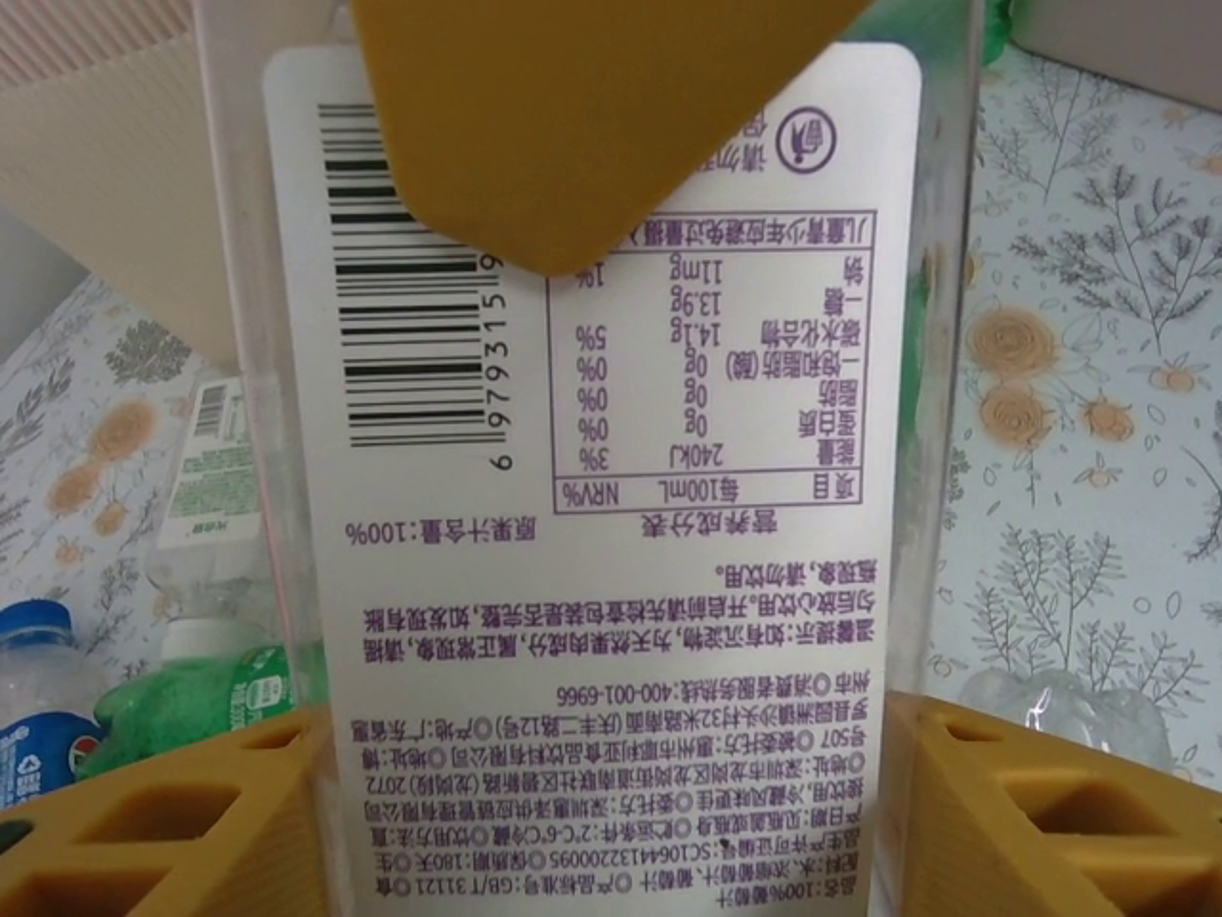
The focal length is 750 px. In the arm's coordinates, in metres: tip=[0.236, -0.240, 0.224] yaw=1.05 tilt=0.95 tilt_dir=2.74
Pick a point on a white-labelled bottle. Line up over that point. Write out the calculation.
White-labelled bottle: at (611, 480)
Where the gripper would land: (618, 738)
Offset right in the image: about 0.008 m
Offset up in the image: about 0.015 m
Image right, in the arm's axes = (cos(yaw), sin(yaw)) = (cos(1.05), sin(1.05)) = (0.498, 0.867)
Image up, in the arm's axes = (-sin(yaw), cos(yaw)) = (-0.867, 0.498)
Move = offset right * image right + offset up * image up = 0.008 * (0.498, 0.867) + 0.015 * (-0.867, 0.498) = (-0.009, 0.014) m
Target = tip + move = (0.236, -0.240) + (-0.009, 0.014) = (0.227, -0.226) m
Length of the move = sqrt((-0.009)^2 + 0.014^2) = 0.017 m
Already lined up (within 0.02 m)? 0.017 < 0.02, so yes
